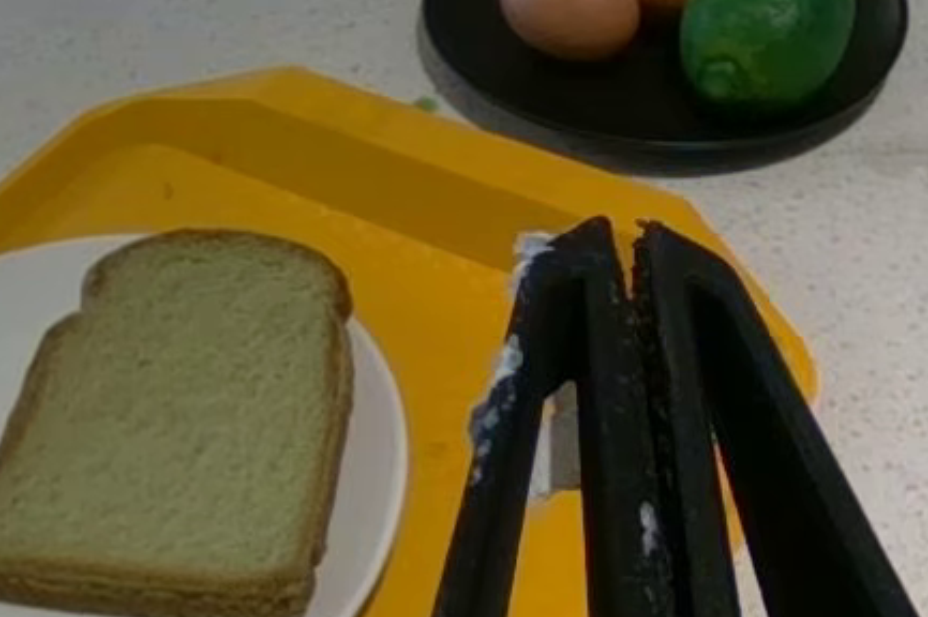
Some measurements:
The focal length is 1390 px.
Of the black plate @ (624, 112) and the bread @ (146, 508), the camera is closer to the bread.
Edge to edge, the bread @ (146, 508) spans ten centimetres.
